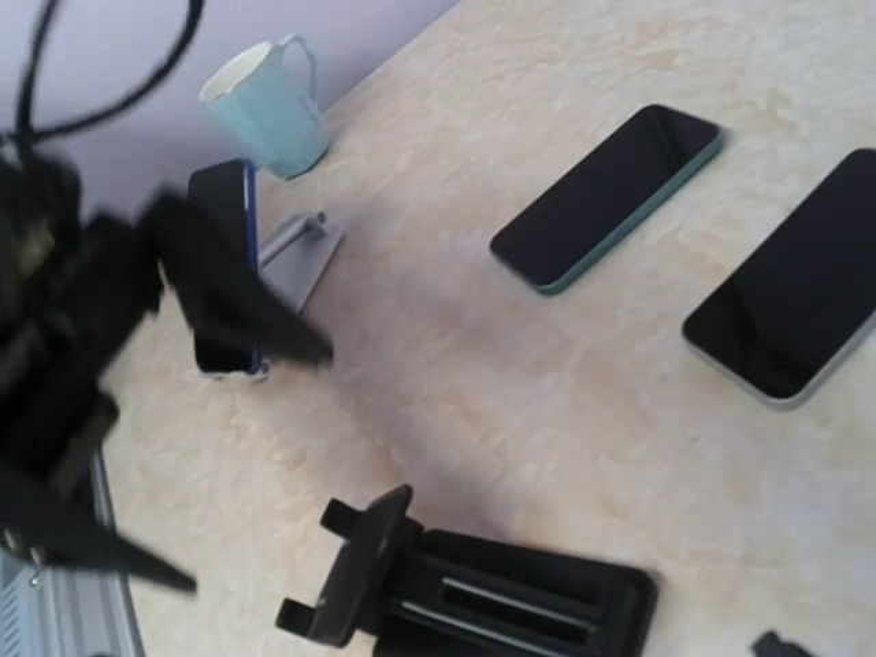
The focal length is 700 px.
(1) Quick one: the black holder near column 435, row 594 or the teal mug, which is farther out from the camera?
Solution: the teal mug
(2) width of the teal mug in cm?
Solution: 12.1 centimeters
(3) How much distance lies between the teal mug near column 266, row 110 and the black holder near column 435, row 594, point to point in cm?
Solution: 46.3 centimeters
